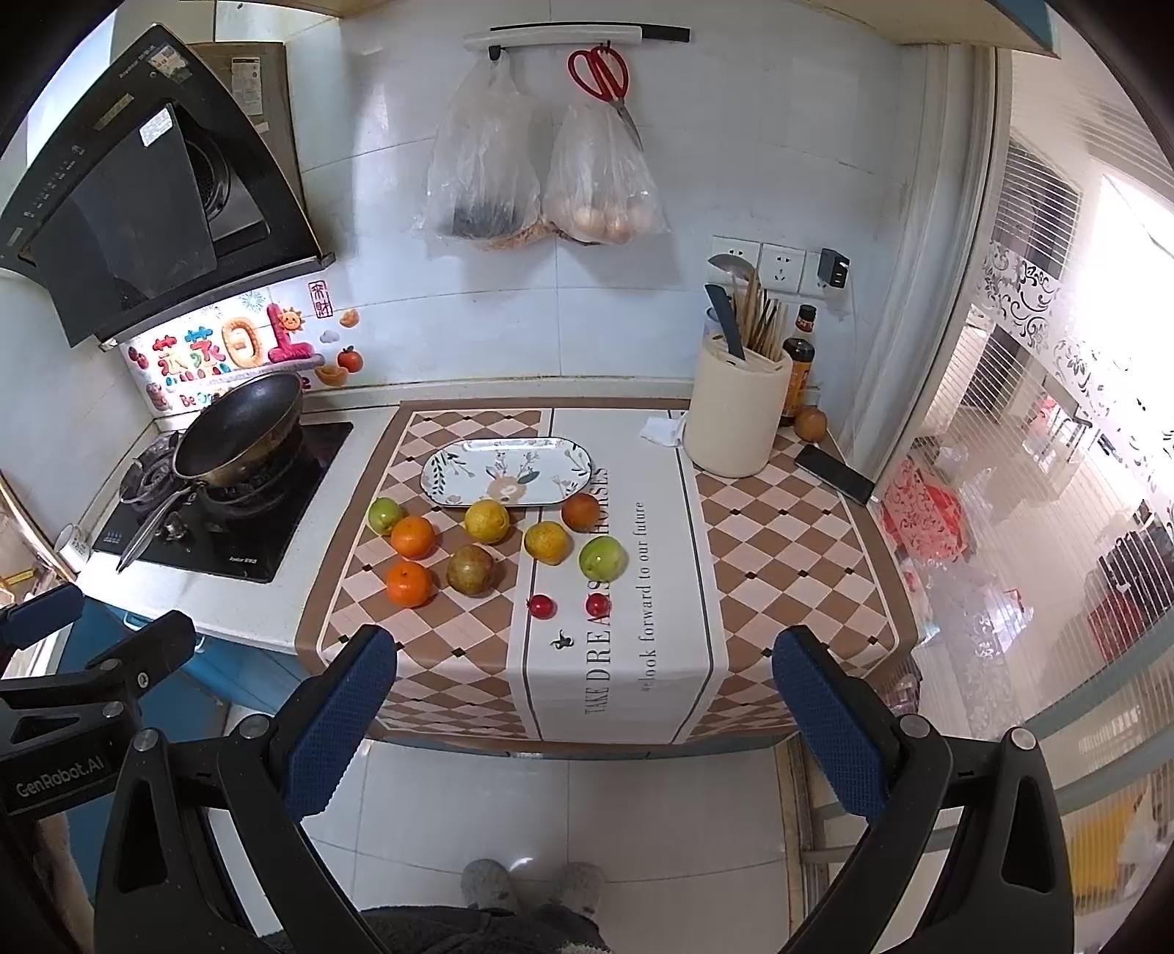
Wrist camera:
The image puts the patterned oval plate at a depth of 0.74 meters.
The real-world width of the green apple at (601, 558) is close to 0.06 meters.
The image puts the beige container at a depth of 0.64 meters.
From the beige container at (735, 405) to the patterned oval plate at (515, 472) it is 0.37 meters.
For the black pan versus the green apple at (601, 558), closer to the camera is the green apple.
